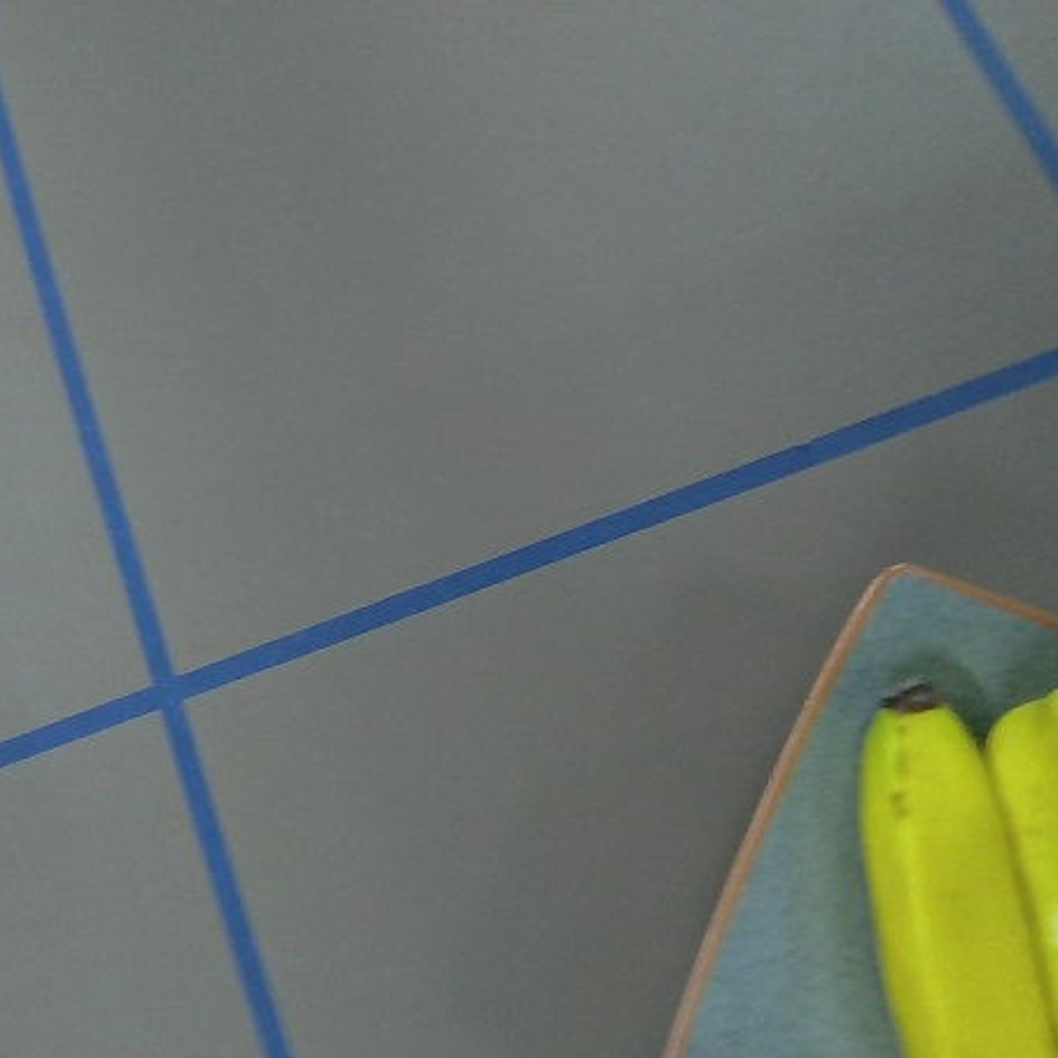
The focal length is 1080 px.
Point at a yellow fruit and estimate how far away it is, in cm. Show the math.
Pixel: (958, 963)
Edge pixels: (878, 935), (1020, 897)
Span in pixels = √((1020 − 878)² + (935 − 897)²) = 147 px
Physical span ≈ 4.1 cm
Distance from the camera = focal length × physical span / span in pixels = 1080 × 4.1 / 147 = 30.1 cm
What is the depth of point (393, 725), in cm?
42.1
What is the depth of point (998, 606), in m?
0.348
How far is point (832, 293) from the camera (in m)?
0.428
